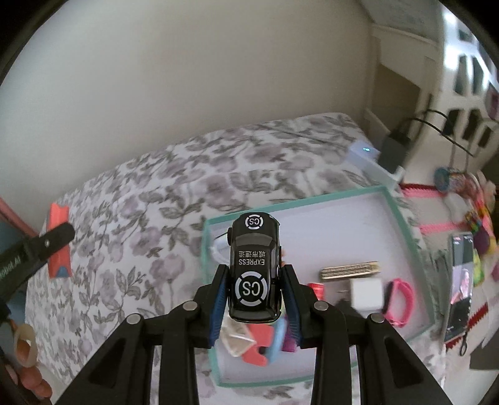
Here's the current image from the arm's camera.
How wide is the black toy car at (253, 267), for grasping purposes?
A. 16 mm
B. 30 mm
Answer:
B. 30 mm
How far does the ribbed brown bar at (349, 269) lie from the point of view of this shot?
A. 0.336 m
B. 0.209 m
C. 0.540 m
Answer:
B. 0.209 m
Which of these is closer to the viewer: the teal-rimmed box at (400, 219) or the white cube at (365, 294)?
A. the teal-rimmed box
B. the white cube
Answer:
B. the white cube
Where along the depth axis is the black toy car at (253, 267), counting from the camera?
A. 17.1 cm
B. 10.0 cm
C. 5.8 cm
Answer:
B. 10.0 cm
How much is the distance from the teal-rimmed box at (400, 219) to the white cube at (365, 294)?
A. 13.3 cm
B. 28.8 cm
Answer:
A. 13.3 cm
